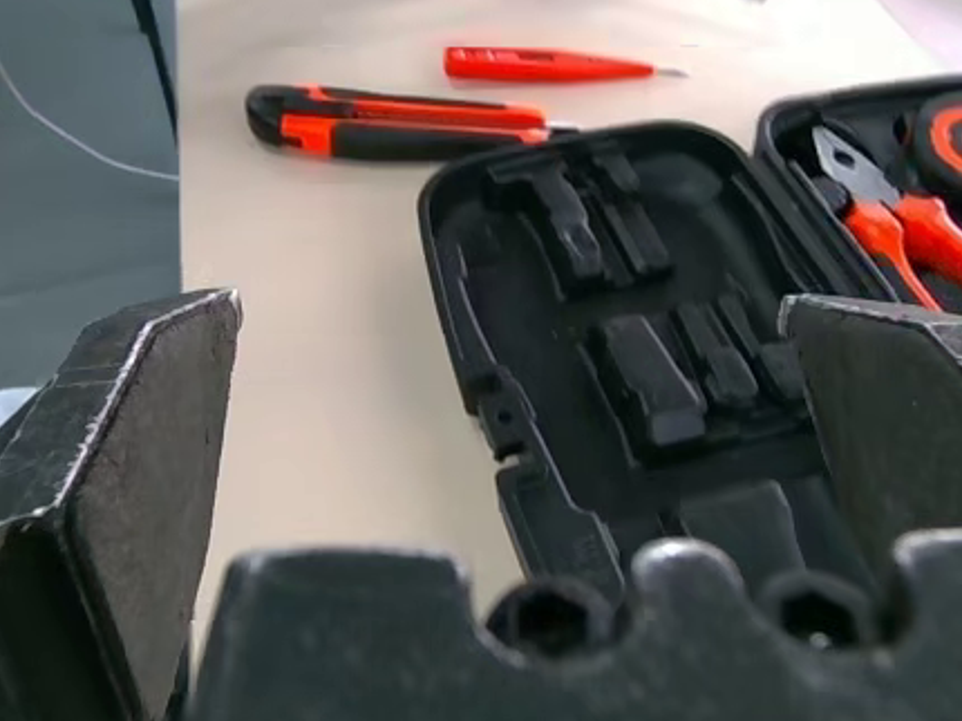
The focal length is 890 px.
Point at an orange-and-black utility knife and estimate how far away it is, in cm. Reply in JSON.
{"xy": [347, 124], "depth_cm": 39.9}
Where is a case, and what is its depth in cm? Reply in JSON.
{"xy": [616, 265], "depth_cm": 34.6}
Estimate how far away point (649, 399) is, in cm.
28.8
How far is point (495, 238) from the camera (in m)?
0.36
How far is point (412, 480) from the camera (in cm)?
30.5
